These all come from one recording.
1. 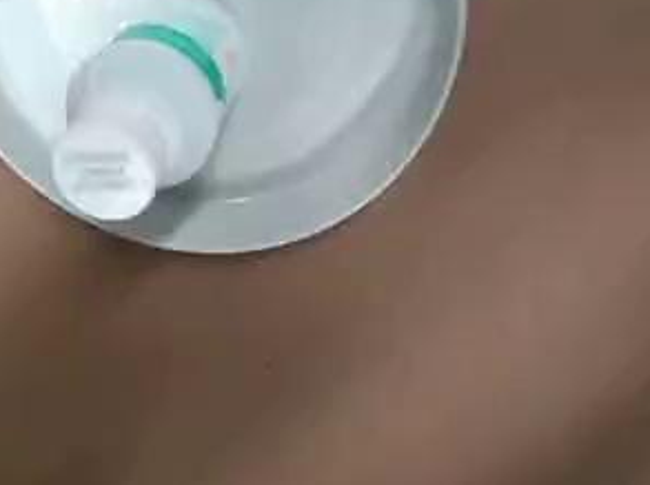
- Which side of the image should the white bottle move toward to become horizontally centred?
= right
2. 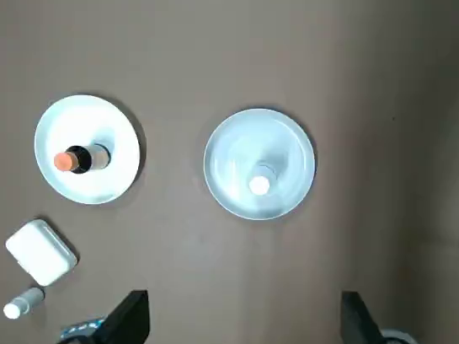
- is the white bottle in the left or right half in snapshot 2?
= left
